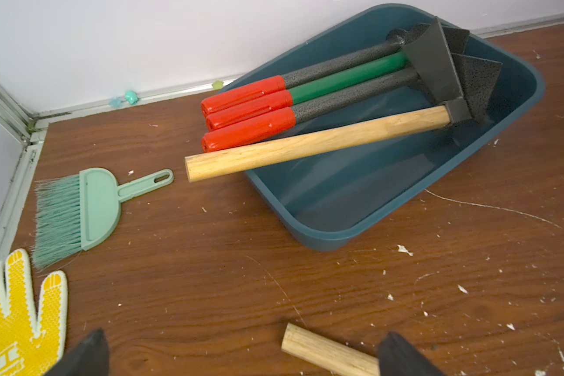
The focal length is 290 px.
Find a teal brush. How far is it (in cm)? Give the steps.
Pixel: (77, 218)
Opposite edges: (36, 227), (170, 171)
Span in pixels = √((170 − 36)² + (227 − 171)²) = 145 px
Physical span ≈ 18.8 cm
Depth = focal length × physical span ÷ span in pixels = 290 × 18.8 ÷ 145 = 37.6 cm
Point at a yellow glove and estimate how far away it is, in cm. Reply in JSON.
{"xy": [10, 349], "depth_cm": 31.3}
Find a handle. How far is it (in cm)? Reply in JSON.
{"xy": [234, 160], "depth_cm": 30.1}
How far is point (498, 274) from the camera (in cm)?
29.8
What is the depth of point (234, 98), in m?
0.354
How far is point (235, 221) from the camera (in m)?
0.368
